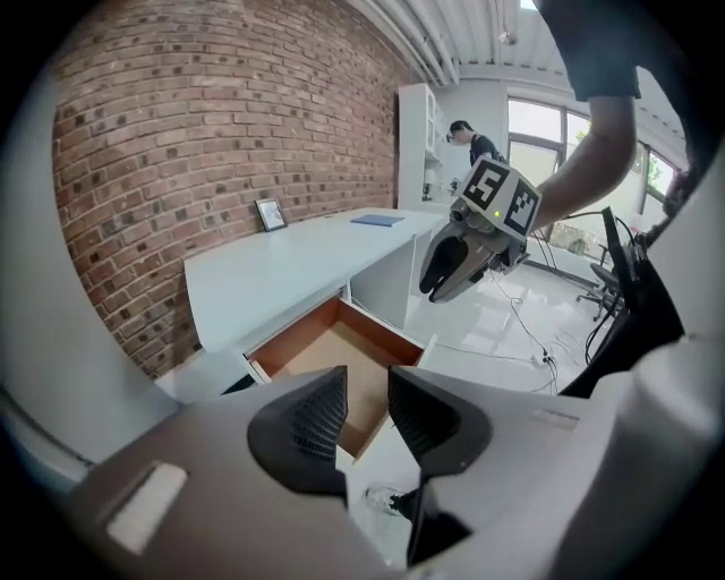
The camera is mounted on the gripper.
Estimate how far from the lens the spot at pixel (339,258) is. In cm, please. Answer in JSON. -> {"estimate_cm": 39.3}
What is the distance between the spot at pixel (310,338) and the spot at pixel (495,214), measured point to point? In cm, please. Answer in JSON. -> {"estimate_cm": 48.4}
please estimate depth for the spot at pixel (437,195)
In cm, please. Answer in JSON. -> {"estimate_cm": 198.3}
